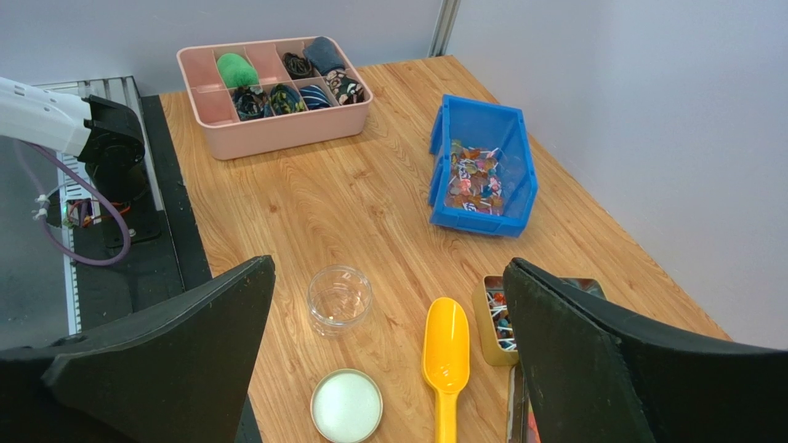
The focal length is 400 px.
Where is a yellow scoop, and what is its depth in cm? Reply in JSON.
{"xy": [447, 342], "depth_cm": 50.4}
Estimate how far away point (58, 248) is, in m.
0.534
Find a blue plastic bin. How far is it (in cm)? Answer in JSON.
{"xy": [480, 123], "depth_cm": 76.0}
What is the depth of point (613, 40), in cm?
67.0
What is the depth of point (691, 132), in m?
0.605
